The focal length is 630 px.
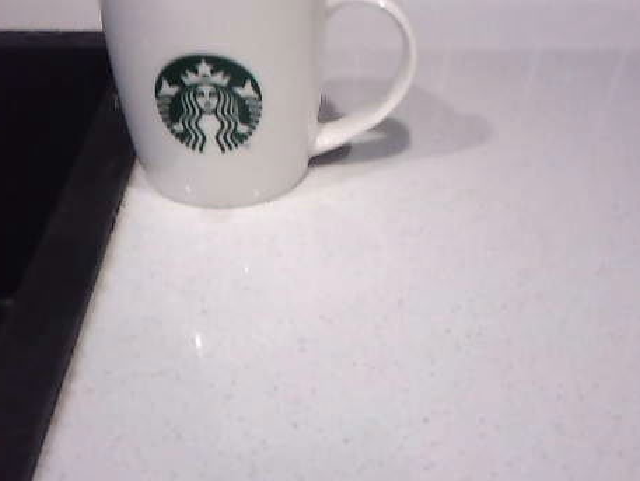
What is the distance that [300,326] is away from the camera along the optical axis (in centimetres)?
21.5

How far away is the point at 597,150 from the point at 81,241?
240 millimetres

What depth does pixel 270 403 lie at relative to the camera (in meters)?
0.19

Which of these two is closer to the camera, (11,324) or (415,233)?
(11,324)

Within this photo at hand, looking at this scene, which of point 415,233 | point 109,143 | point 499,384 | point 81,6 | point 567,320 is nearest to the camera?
point 499,384

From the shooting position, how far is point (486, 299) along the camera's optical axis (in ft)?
0.75

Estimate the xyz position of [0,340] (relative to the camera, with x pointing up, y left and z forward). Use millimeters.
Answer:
(-31, 100, 198)

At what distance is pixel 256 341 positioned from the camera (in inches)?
8.24

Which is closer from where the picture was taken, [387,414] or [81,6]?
[387,414]

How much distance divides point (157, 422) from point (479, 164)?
191 mm

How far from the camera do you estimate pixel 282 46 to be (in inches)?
9.04

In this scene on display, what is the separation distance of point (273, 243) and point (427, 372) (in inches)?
3.23

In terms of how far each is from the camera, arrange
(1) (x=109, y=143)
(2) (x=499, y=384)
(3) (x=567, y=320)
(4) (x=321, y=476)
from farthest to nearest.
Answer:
(1) (x=109, y=143) > (3) (x=567, y=320) > (2) (x=499, y=384) > (4) (x=321, y=476)

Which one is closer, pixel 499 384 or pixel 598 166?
pixel 499 384

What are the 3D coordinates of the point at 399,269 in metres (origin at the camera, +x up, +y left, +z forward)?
(-0.011, -0.030, 0.240)

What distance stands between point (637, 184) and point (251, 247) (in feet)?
0.58

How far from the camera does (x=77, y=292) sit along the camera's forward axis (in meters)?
0.22

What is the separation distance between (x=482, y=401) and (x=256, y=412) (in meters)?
0.07

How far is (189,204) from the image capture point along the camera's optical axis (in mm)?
268

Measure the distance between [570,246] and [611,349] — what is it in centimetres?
5.5

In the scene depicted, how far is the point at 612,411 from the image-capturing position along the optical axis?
19.2cm

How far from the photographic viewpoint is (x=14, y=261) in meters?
0.47

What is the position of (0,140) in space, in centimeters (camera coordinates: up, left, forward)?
(6.4, 20.6, 41.0)
